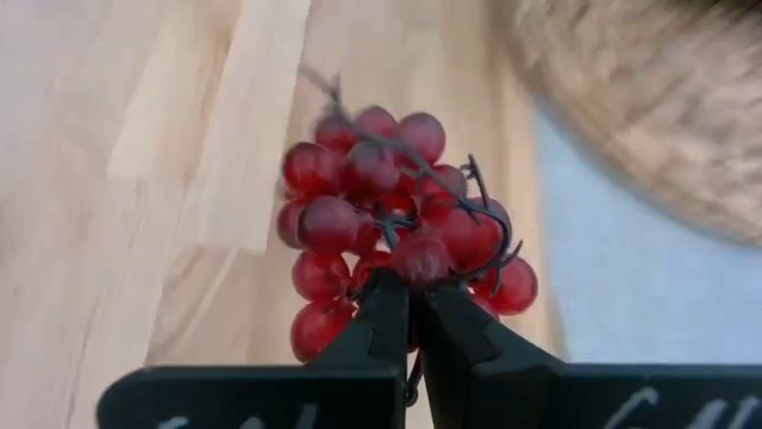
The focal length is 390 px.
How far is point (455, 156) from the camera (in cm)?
24.4
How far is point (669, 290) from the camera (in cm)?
23.1
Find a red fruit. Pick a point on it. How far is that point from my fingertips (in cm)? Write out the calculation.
Where the fingertips would meet: at (416, 282), depth ≈ 10.9 cm
Red fruit: at (322, 278), depth ≈ 11.0 cm
Forward = object depth − fingertip depth = 11.0 − 10.9 = 0.1 cm
Right of the fingertips ≈ -2.7 cm
Down from the fingertips ≈ -0.1 cm
Straight-line distance = √(forward² + right² + down²) = √(0.1² + (-2.7)² + (-0.1)²) = 2.7 cm
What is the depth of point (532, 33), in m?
0.276
